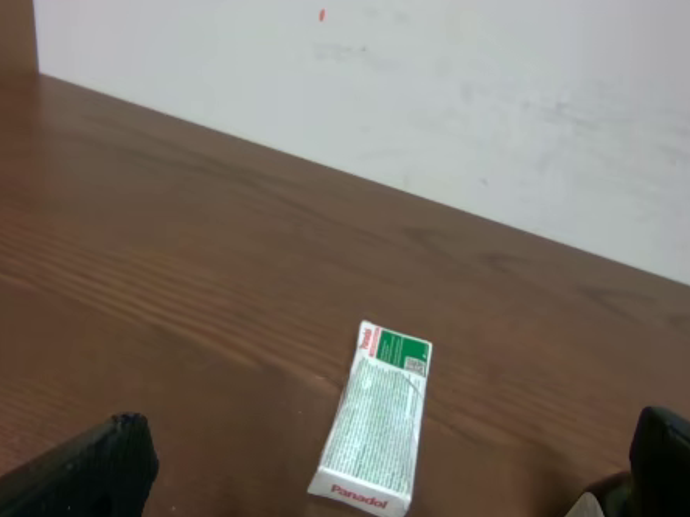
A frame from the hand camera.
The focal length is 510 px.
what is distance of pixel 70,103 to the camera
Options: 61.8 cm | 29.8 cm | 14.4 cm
61.8 cm

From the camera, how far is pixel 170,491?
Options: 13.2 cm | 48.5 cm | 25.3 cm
25.3 cm

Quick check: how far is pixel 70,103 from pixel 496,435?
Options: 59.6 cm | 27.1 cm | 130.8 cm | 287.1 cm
59.6 cm

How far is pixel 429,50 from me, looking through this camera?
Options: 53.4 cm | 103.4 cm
53.4 cm

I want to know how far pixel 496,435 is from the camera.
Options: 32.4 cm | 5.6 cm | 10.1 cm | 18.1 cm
32.4 cm

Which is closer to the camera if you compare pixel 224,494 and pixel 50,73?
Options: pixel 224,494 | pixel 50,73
pixel 224,494

